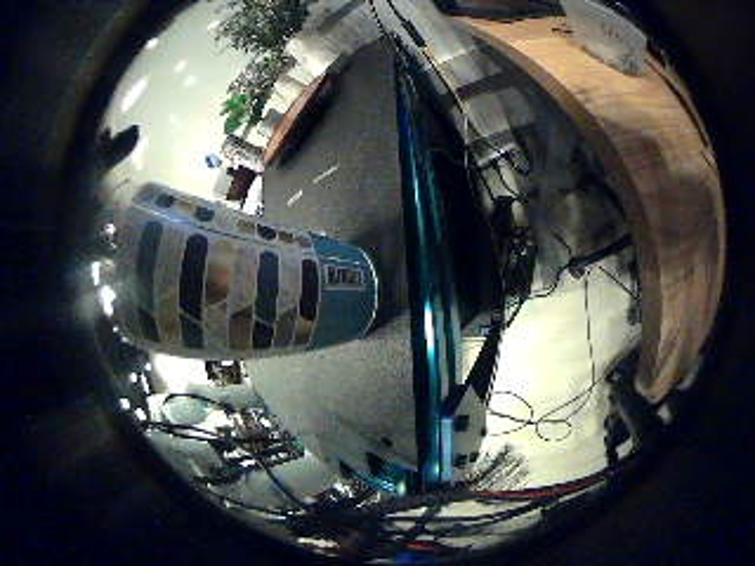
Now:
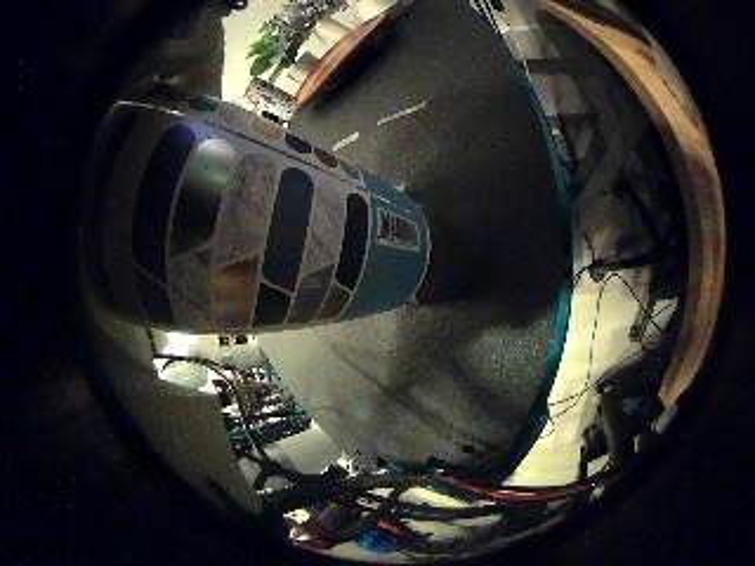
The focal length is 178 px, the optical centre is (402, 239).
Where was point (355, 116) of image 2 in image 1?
[312, 169]
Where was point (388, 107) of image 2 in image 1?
[329, 164]
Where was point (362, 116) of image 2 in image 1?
[313, 173]
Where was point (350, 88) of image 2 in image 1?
[306, 145]
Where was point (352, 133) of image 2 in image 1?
[307, 189]
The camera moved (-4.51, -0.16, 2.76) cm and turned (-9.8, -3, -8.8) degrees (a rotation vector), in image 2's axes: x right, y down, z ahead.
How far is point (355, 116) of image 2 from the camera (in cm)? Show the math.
Match in image 1: (312, 169)
Lens distortion: too large to triangulate
Depth ≈ 18.0 cm
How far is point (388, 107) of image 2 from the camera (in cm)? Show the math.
Match in image 1: (329, 164)
Lens distortion: too large to triangulate
Depth ≈ 14.7 cm
